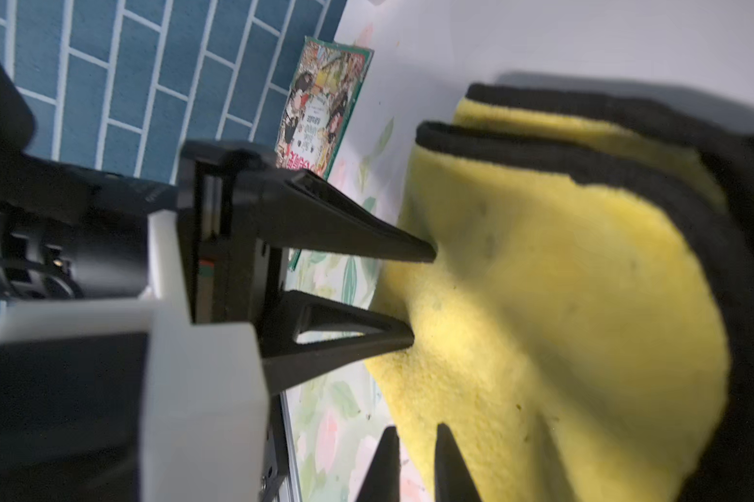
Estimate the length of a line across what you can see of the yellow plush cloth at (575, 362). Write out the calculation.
True size ~ 12.8 cm
Opposite edges: (392, 314), (726, 402)
Size in pixels = sqrt((726 - 392)**2 + (402 - 314)**2) = 345 px
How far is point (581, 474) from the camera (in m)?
0.097
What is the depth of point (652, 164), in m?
0.094
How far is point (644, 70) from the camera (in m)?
0.114
